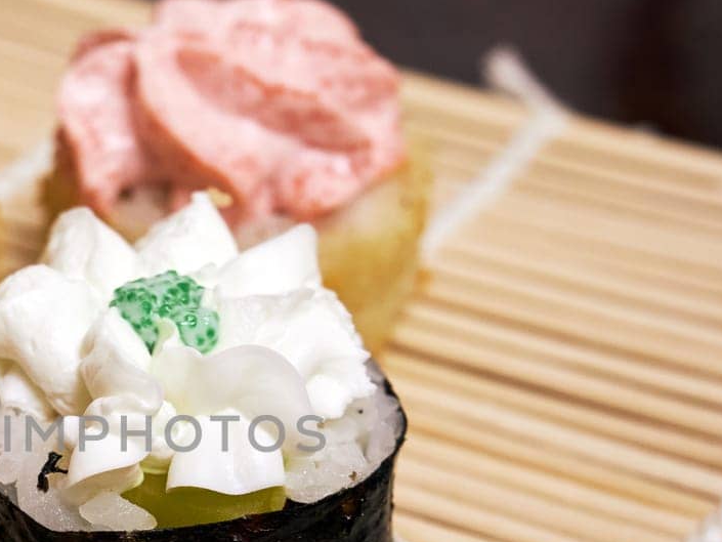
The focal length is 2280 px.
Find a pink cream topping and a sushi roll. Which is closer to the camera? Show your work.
Pink cream topping: at (232, 107), depth ≈ 26.3 cm
Sushi roll: at (172, 463), depth ≈ 21.4 cm
Comparison: 21.4 < 26.3
Answer: sushi roll
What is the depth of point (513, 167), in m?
0.32
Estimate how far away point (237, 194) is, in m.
0.26
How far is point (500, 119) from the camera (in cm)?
32.6
